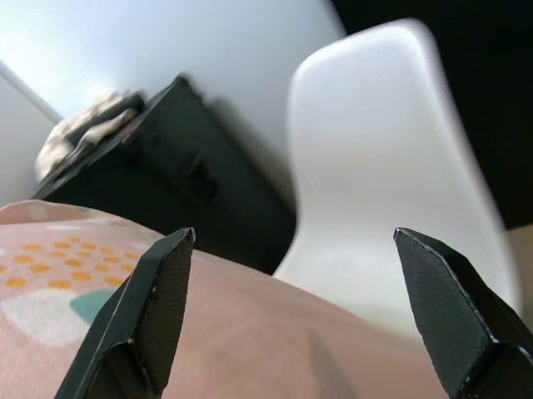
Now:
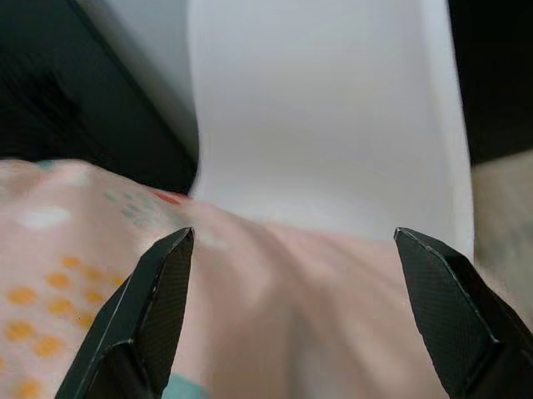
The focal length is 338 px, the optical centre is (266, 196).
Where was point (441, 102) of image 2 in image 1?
[441, 185]
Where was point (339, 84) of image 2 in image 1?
[377, 174]
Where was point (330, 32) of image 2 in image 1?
[364, 142]
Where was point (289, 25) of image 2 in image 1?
[339, 139]
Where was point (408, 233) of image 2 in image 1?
on the gripper
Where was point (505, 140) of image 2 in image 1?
out of view
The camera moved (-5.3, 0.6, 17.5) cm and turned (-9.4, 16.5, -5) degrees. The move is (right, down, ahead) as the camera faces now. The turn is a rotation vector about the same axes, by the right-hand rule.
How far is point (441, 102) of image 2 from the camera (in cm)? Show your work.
Match in image 1: (441, 185)
Lens distortion: small
Without the rotation = (441, 185) rotated by (9.4, -16.5, 5) degrees = (335, 142)
Shift in x = 335 - 441 = -106 px
Pixels from centre = 335 - 266 = 69 px
Depth = (focal length · move right - pixels from centre · move ahead) / shift = (338 · (-5.3) - 69 · 17.5) / (-106) = (-1791.4 - 1207.5) / (-106) = -2998.9 / (-106) = 28.3 cm
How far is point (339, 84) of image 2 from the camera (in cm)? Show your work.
Match in image 1: (377, 174)
Lens distortion: small
Without the rotation = (377, 174) rotated by (9.4, -16.5, 5) degrees = (281, 125)
Shift in x = 281 - 339 = -58 px
Pixels from centre = 281 - 266 = 15 px
Depth = (focal length · move right - pixels from centre · move ahead) / shift = (338 · (-5.3) - 15 · 17.5) / (-58) = (-1791.4 - 262.5) / (-58) = -2053.9 / (-58) = 35.4 cm
